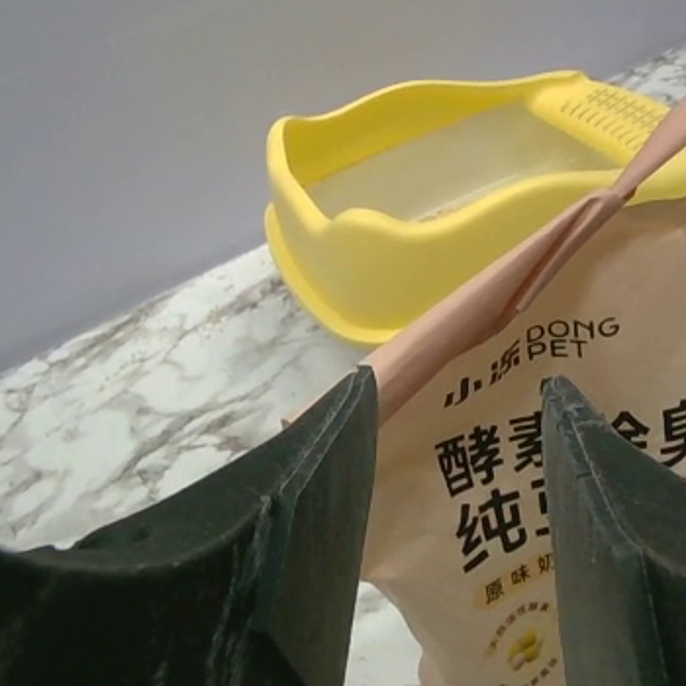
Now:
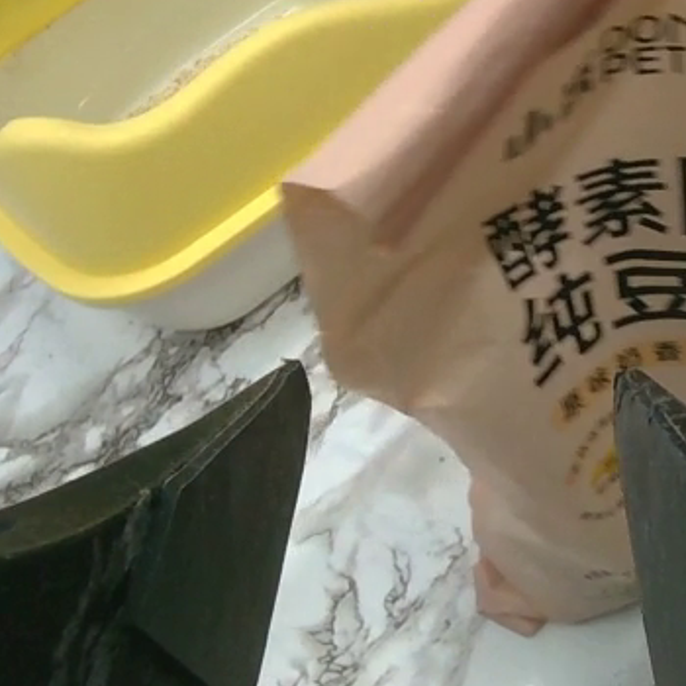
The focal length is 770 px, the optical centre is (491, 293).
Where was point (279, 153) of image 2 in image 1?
hidden
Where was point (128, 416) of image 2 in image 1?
hidden
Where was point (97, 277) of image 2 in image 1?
[363, 328]
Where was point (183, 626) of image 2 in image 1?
on the gripper
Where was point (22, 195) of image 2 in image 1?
[336, 259]
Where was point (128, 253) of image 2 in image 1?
[391, 315]
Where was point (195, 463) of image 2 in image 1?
on the gripper
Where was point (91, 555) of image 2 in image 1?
on the gripper
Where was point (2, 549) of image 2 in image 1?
on the gripper
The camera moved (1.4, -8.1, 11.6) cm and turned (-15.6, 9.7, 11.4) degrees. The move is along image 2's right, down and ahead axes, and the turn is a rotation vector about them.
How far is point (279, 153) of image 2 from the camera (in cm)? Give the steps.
In image 1: hidden, so can't triangulate
Depth by eye ≈ 38.2 cm
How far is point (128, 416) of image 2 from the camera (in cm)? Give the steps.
In image 1: hidden, so can't triangulate
Depth by eye ≈ 43.5 cm
